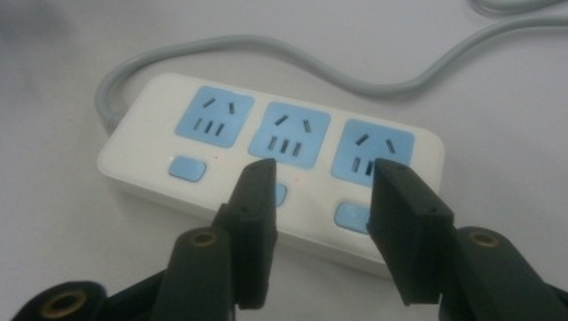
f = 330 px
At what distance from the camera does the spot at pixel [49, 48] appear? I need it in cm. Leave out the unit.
25.9
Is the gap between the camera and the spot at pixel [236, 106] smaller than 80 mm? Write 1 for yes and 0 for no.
0
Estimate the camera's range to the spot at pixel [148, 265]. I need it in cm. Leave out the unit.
17.1
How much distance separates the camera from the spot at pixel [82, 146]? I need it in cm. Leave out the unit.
21.1
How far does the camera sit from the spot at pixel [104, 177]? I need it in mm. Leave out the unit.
169
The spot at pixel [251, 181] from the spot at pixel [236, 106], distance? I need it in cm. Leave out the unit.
9.5
